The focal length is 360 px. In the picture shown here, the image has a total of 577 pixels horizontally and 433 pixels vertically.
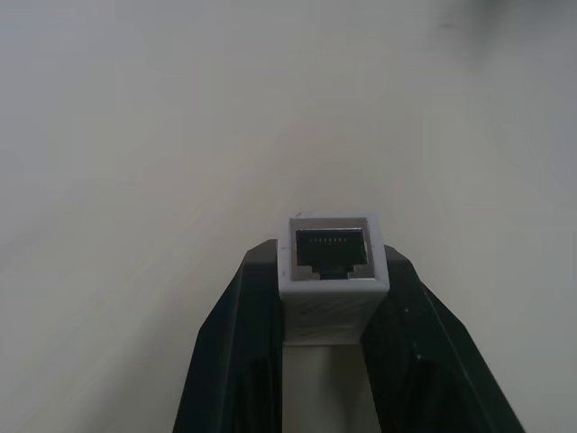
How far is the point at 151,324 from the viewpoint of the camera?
0.291 ft

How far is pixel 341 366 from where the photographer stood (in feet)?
0.28

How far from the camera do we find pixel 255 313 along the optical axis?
0.06 meters

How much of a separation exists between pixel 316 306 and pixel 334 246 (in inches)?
0.49

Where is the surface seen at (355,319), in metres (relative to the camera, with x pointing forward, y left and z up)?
(0.077, -0.015, -0.022)

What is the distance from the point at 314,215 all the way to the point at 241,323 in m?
0.03

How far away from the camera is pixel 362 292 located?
0.223ft

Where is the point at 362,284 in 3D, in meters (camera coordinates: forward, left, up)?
(0.068, -0.014, -0.013)

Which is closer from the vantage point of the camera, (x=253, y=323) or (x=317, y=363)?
(x=253, y=323)

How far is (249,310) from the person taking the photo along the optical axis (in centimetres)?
6.4

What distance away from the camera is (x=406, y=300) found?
2.65 inches

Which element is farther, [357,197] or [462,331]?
[357,197]

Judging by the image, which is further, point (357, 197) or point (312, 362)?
point (357, 197)

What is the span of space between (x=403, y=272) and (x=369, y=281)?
0.39 inches

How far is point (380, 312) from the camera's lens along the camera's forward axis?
2.84 inches

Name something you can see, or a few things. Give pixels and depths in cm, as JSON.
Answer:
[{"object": "coupler", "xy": [333, 271], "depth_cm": 6.9}]

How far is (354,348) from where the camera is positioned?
0.09 metres
